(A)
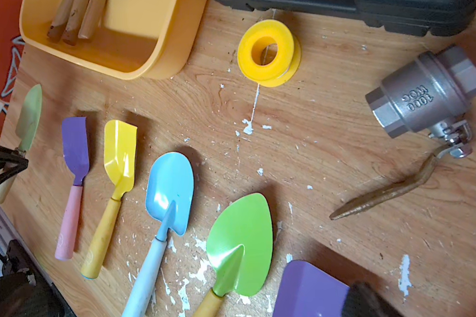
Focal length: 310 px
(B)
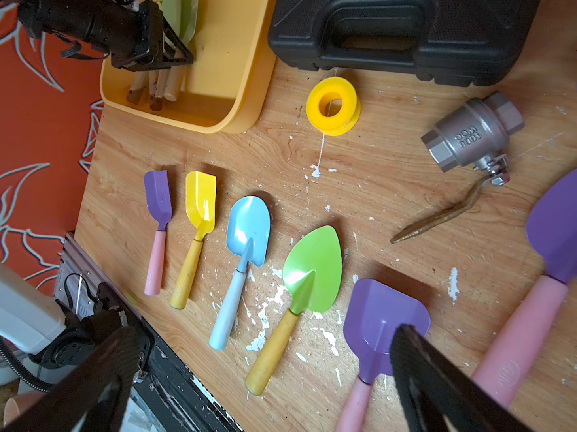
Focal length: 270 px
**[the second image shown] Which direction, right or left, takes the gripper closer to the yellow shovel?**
left

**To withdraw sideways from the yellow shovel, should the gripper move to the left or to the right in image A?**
right

